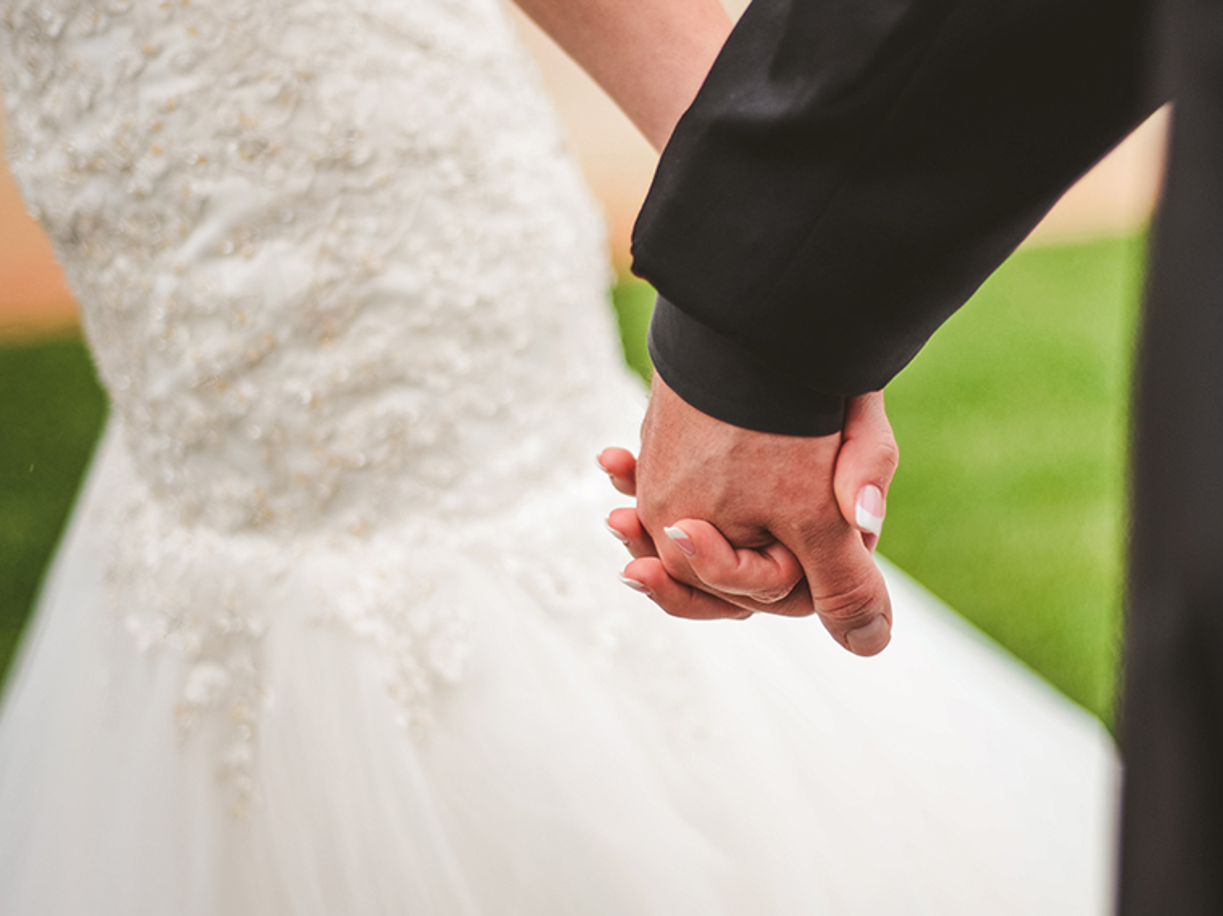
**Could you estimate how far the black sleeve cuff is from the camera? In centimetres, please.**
57.7

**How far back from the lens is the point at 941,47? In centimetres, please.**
51.1

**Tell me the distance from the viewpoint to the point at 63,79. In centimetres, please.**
71.8

